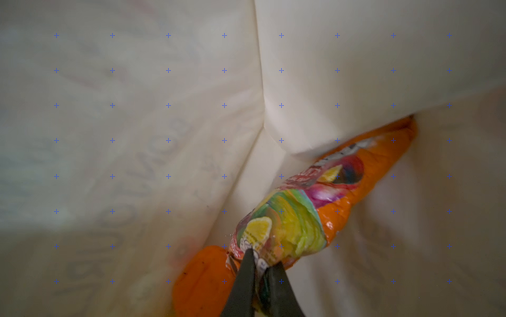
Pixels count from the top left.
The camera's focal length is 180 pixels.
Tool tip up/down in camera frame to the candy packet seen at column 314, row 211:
Up.
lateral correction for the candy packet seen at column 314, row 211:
Right.
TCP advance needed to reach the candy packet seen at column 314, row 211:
8 millimeters.
